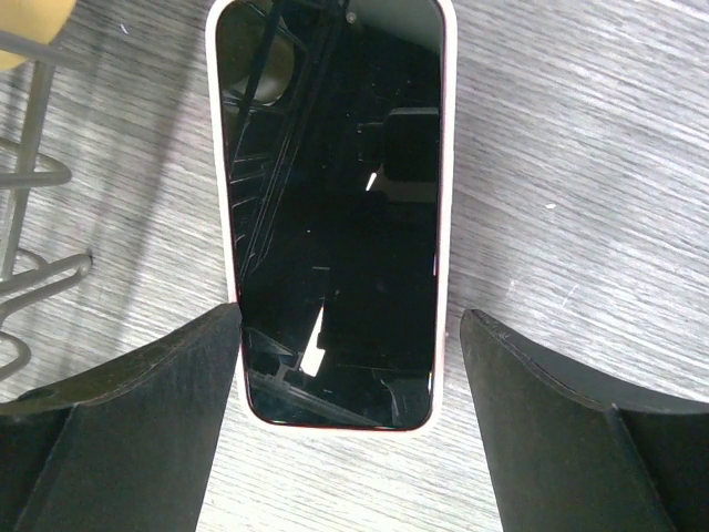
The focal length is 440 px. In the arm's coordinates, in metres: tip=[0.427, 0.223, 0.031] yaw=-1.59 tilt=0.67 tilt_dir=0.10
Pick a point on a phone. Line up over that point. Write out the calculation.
Phone: at (334, 91)
Spot straight below the gripper: (349, 312)
Error right in the picture ≈ -0.005 m
Error up in the picture ≈ 0.073 m
Picture right, in the arm's axes = (cos(yaw), sin(yaw)) = (cos(-1.59), sin(-1.59)) = (-0.019, -1.000)
Picture up, in the arm's axes = (-sin(yaw), cos(yaw)) = (1.000, -0.019)
Move = error right * picture right + error up * picture up = -0.005 * (-0.019, -1.000) + 0.073 * (1.000, -0.019) = (0.073, 0.004) m
New position = tip + move = (0.427, 0.223) + (0.073, 0.004) = (0.500, 0.227) m
Length of the move = sqrt(0.073^2 + 0.004^2) = 0.073 m
Lined up to begin with (within 0.02 m)? 0.073 >= 0.02, so no
